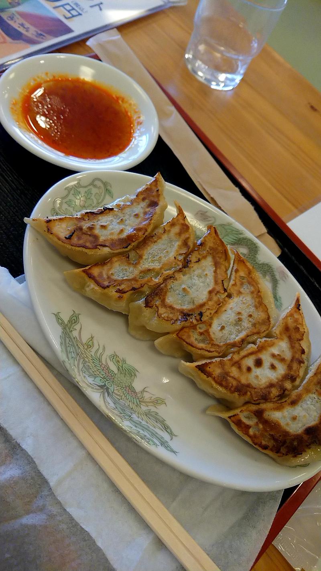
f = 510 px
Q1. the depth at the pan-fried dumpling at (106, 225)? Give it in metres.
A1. 0.335 m

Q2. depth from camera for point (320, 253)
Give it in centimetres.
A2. 44.6 cm

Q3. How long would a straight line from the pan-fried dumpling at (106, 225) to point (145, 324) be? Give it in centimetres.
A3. 7.0 cm

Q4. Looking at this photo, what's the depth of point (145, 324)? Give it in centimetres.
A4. 32.1 cm

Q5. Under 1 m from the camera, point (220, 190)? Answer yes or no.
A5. yes

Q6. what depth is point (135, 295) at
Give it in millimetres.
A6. 325 mm

